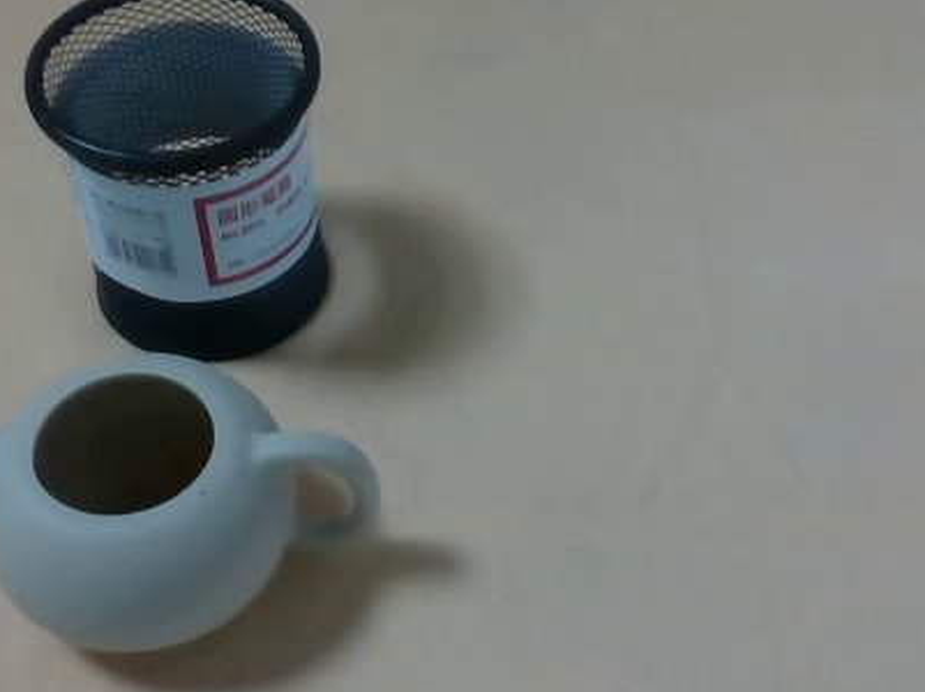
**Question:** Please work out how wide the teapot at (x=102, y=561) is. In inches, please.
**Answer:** 3.3 in

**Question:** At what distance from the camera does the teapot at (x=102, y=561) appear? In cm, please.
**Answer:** 36.9 cm

